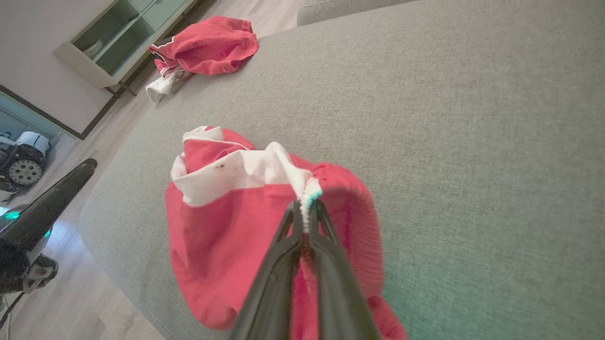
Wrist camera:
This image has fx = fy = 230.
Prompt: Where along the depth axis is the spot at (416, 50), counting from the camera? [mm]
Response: 224 millimetres

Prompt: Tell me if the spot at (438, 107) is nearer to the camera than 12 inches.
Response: yes

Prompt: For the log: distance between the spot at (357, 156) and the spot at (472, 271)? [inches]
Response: 4.4 inches

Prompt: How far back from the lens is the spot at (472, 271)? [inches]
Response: 5.1 inches

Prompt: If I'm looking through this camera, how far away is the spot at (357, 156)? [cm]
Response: 19.4 centimetres

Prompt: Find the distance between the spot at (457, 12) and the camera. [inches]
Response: 9.2 inches

